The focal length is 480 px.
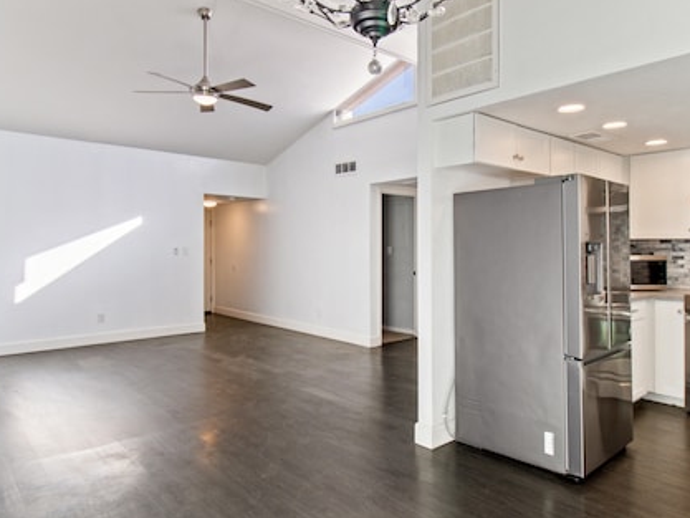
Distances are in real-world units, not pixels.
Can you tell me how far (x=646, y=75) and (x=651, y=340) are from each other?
8.31ft

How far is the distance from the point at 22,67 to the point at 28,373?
326cm

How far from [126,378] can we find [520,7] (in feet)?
16.4

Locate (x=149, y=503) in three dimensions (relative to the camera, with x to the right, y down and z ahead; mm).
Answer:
(-1040, 1315, 2669)

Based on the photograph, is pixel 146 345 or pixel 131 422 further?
pixel 146 345

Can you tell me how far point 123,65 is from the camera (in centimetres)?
535

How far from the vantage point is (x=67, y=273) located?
685cm

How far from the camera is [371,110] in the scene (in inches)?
263

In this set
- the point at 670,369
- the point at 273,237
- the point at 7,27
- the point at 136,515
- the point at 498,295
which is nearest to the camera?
the point at 136,515

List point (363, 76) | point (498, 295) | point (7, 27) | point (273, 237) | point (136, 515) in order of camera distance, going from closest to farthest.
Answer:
1. point (136, 515)
2. point (498, 295)
3. point (7, 27)
4. point (363, 76)
5. point (273, 237)

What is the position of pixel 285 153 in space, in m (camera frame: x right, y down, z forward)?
(-0.99, -1.81, 8.27)

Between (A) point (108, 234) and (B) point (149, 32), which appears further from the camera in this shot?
(A) point (108, 234)

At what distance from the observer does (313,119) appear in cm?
746

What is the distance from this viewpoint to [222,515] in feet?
8.28

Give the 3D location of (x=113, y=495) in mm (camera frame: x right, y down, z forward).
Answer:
(-1275, 1311, 2768)

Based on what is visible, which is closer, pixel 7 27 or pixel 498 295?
pixel 498 295

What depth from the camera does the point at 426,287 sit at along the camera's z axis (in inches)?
129

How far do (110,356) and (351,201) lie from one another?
3749 mm

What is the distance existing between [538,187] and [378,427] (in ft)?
6.92

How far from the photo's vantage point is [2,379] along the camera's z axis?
5.30m

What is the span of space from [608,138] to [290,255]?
5484 millimetres

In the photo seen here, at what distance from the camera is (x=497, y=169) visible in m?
3.44

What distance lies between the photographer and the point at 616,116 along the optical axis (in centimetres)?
299
